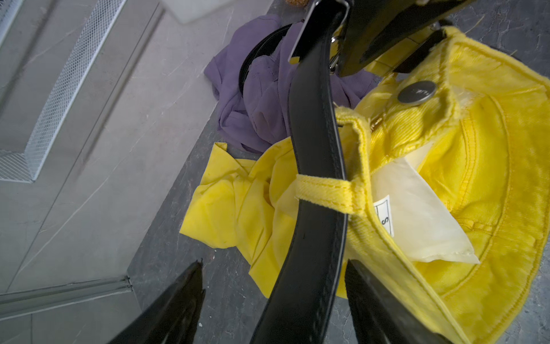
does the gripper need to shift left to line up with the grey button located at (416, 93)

Nope.

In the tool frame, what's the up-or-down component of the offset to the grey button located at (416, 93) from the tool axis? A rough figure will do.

3 inches up.

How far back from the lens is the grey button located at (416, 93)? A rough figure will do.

Approx. 4 inches.

